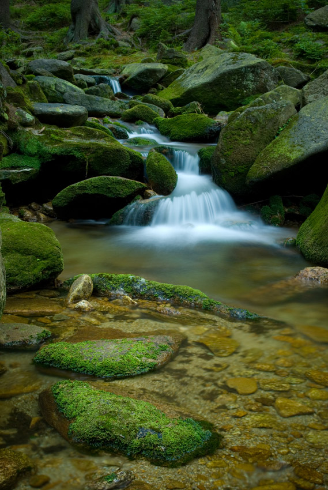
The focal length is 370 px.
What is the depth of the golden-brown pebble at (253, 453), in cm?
207.8
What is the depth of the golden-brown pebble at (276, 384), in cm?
276.4
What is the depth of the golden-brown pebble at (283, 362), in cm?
312.5
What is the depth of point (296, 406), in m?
2.482
